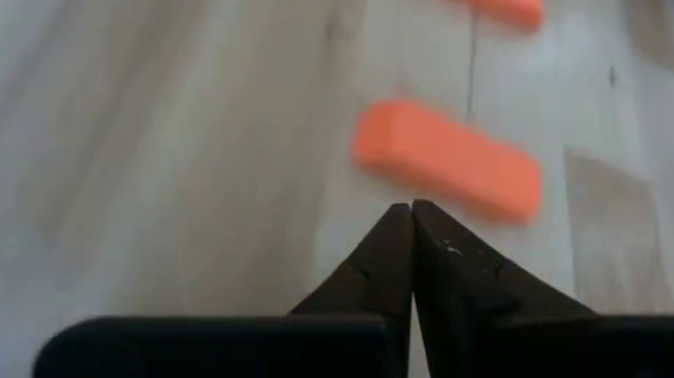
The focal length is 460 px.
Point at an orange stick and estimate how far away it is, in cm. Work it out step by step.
Location: (417, 147)
Edges: (359, 121), (538, 200)
Apparent size = √((538 − 359)² + (200 − 121)²) = 196 px
Physical size ≈ 6.2 cm
Distance from the camera = focal length × physical size / apparent size = 460 × 6.2 / 196 = 14.6 cm
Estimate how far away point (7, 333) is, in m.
0.085
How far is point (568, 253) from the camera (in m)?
0.152
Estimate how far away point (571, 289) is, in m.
0.147
